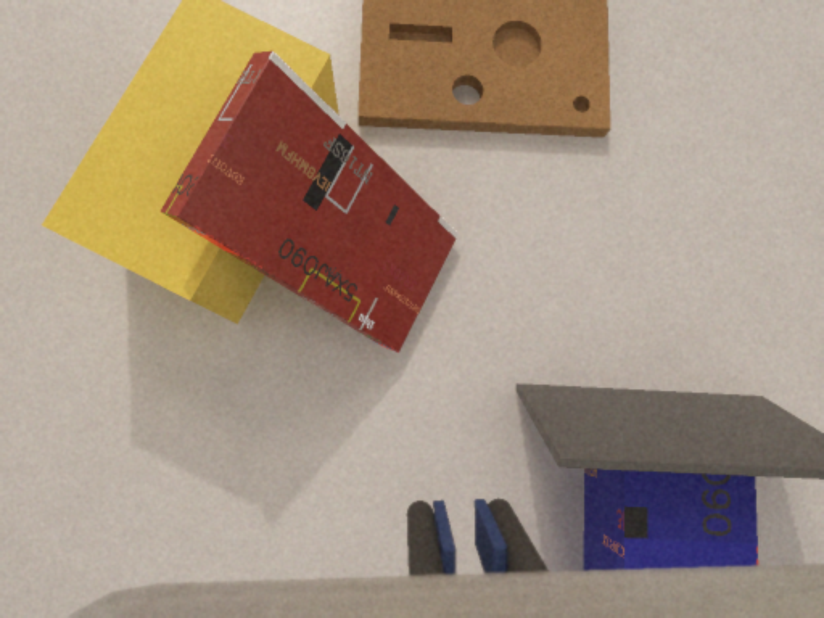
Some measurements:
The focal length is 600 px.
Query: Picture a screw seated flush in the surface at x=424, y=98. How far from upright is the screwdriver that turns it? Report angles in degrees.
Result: About 0°.
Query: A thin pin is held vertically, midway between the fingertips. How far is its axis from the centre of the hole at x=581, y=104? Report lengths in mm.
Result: About 188 millimeters.
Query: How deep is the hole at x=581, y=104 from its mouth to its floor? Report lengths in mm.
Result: About 5 millimeters.
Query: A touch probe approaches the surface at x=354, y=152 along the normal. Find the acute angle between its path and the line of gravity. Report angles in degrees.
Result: About 48°.
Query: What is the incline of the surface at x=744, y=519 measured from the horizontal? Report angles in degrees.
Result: About 0°.
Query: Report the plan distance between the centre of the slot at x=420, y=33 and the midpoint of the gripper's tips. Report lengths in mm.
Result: About 205 millimeters.
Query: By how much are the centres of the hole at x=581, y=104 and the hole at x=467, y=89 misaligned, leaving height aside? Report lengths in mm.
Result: About 57 millimeters.
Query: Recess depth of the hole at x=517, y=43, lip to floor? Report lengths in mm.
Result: About 6 millimeters.
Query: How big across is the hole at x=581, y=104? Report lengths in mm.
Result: About 9 millimeters.
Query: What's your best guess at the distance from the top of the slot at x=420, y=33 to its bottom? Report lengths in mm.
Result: About 7 millimeters.
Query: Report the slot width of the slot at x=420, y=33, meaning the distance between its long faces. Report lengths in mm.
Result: About 9 millimeters.
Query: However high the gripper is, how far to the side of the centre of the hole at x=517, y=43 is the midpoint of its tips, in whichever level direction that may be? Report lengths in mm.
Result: About 207 millimeters.
